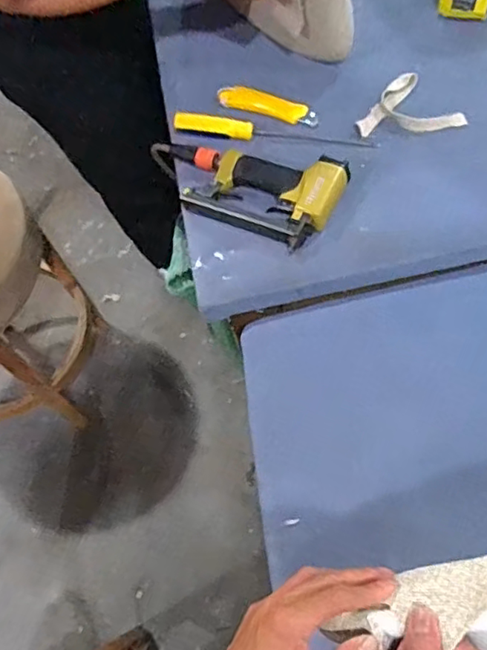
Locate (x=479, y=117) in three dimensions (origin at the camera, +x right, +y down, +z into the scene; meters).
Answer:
(0.339, -0.295, 0.825)

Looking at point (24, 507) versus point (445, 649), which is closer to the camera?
point (445, 649)

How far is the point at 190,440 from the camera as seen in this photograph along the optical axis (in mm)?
1492

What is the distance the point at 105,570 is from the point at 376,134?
115.3 cm

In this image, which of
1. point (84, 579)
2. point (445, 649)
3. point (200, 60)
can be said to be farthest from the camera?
point (84, 579)

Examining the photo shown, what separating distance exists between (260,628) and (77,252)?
1.634 m

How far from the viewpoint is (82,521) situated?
1.458 metres

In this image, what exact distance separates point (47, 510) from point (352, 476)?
1.081m

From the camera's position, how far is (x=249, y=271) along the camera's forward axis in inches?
30.01

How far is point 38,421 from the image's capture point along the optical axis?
154.8 cm

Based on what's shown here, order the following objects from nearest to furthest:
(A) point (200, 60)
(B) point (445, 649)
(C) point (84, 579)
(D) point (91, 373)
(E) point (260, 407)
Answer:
(B) point (445, 649)
(E) point (260, 407)
(A) point (200, 60)
(C) point (84, 579)
(D) point (91, 373)

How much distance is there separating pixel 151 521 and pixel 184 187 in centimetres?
91.6

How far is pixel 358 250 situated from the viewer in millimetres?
755

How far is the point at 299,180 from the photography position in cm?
78.0

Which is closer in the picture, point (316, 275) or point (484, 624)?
point (484, 624)

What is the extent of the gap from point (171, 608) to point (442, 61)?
48.41 inches

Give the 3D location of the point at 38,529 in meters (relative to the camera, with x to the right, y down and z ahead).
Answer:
(-0.516, 0.518, 1.456)

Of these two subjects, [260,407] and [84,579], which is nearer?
[260,407]

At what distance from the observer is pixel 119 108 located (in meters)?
1.120

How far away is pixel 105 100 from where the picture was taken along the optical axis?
111.7 cm

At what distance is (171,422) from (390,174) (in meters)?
0.953

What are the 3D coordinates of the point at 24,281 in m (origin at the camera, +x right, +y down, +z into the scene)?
(-0.413, -0.078, 1.141)

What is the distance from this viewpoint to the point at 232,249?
30.79 inches
